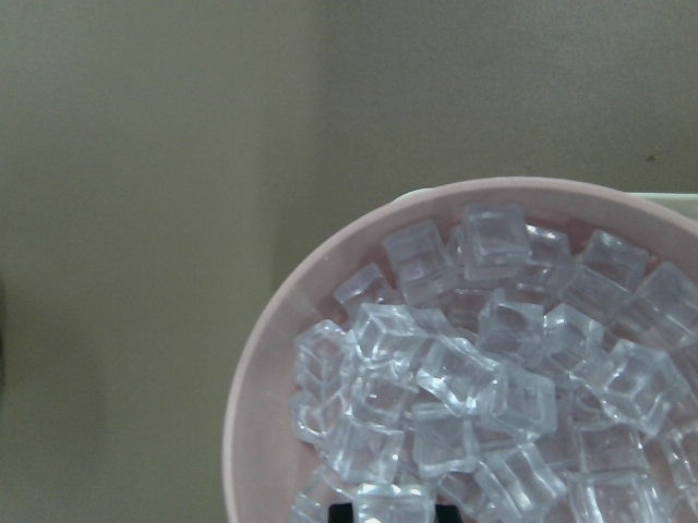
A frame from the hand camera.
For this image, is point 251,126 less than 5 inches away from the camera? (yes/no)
No.
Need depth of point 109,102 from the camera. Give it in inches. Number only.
12.5
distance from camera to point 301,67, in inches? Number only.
11.3
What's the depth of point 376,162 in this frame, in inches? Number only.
10.8
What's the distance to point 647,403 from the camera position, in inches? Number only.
7.0
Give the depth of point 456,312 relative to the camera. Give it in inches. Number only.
8.0
